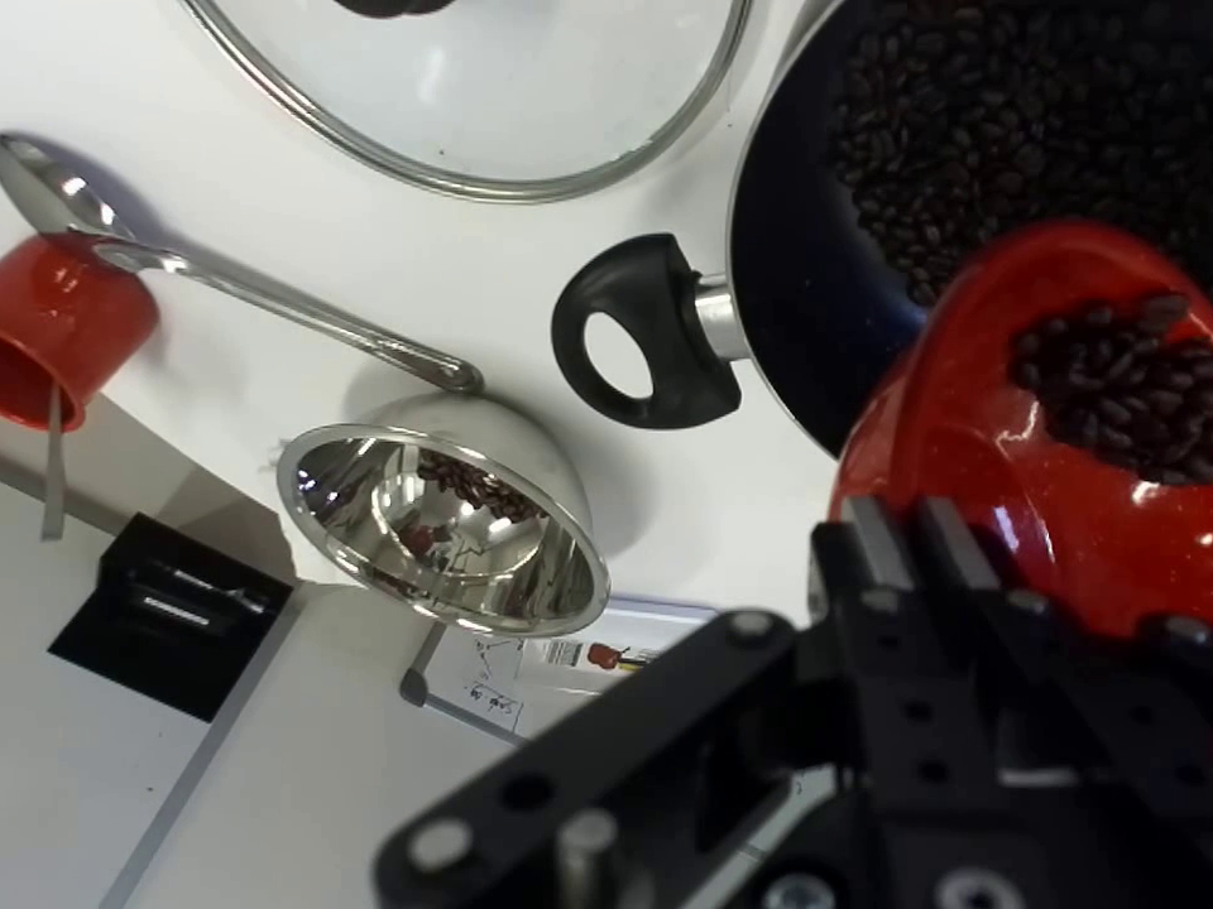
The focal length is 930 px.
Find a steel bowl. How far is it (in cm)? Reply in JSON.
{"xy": [469, 544], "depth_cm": 59.1}
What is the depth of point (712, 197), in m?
0.40
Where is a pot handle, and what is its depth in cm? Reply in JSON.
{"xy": [632, 285], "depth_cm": 31.3}
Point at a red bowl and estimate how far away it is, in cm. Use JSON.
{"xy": [1132, 547], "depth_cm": 22.7}
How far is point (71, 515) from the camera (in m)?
1.20
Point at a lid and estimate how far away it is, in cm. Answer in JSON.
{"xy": [503, 99], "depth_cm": 39.0}
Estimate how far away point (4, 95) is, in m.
0.46
